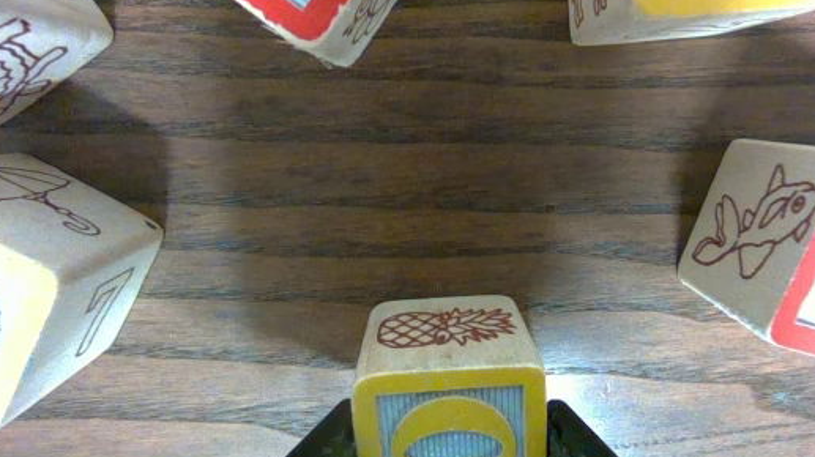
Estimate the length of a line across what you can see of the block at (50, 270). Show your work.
True span ≈ 3.9 cm
Endpoints: (50, 166), (50, 390)
Span in pixels = 390 − 166 = 224 px
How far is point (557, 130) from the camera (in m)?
0.10
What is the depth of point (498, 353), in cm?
8.2
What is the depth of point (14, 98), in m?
0.09
